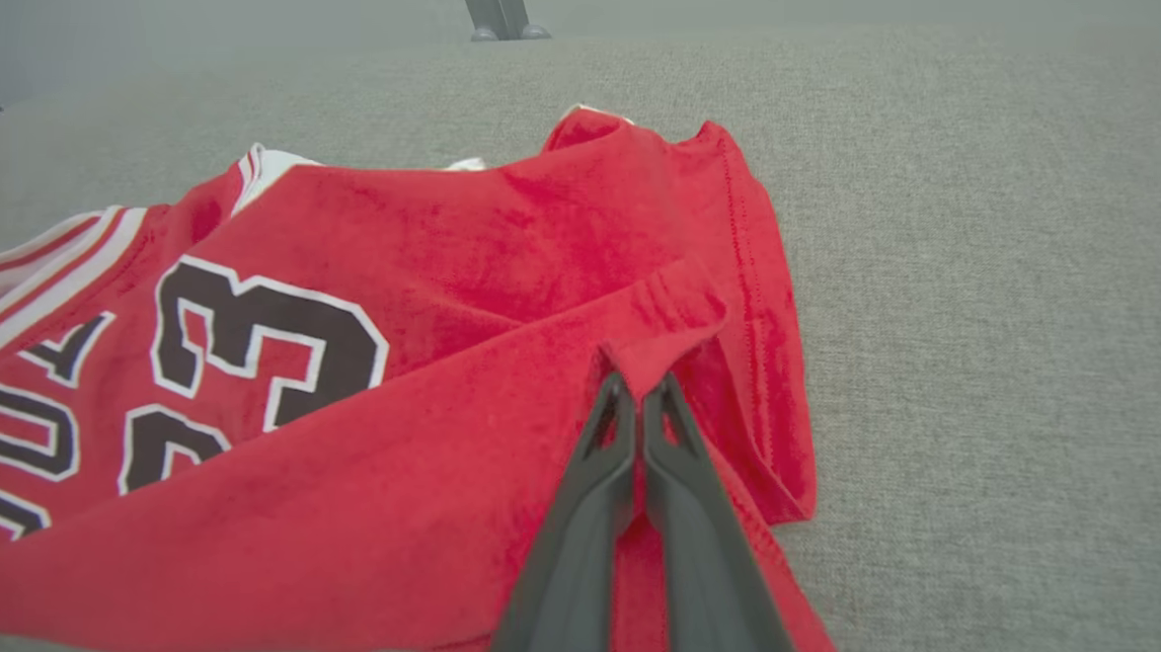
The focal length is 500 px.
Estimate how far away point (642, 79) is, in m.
0.277
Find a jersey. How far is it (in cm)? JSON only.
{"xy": [293, 357], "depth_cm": 14.4}
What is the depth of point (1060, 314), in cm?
16.8
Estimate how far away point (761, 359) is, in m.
0.160
